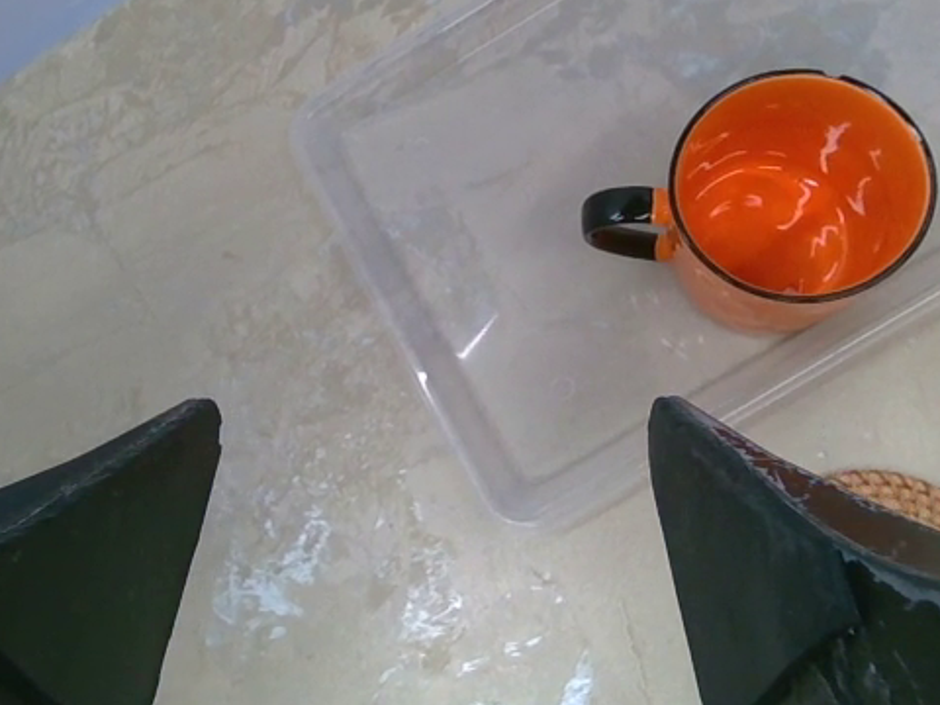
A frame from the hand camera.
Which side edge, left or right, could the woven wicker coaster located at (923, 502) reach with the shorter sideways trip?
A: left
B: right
B: right
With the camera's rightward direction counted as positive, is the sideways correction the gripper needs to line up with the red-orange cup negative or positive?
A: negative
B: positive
B: positive
